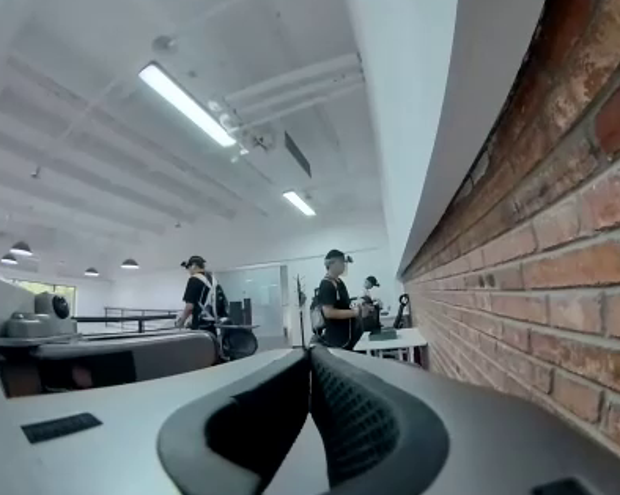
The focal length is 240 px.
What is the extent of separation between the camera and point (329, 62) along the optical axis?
1.473 metres

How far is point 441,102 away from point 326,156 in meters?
3.189

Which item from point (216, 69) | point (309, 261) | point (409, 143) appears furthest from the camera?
point (309, 261)

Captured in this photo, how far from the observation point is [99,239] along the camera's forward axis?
198.60 inches

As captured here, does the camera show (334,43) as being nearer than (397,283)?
Yes

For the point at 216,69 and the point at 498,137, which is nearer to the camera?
the point at 498,137

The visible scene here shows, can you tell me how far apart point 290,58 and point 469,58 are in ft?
7.248

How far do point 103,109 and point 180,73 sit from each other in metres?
1.228

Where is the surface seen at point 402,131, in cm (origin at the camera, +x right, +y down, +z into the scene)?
(26.5, -33.2, 61.3)

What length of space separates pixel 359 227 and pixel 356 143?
7.220 feet

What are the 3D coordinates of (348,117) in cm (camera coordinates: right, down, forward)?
(44.1, -148.3, 246.8)

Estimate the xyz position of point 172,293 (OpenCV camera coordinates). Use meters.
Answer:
(-3.094, 1.059, 4.940)

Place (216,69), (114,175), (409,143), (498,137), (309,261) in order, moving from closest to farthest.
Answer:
(498,137), (409,143), (216,69), (114,175), (309,261)

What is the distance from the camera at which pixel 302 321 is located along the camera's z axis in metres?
4.962

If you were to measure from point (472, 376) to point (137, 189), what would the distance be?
514.6 cm

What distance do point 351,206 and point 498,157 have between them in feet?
15.628

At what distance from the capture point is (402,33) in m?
0.310

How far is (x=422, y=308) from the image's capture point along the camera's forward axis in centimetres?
197.8

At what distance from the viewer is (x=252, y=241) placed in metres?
5.316

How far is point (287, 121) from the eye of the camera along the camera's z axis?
8.222 ft

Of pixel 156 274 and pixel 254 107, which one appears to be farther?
pixel 156 274

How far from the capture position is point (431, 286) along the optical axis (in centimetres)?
136.8

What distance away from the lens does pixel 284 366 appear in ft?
0.309
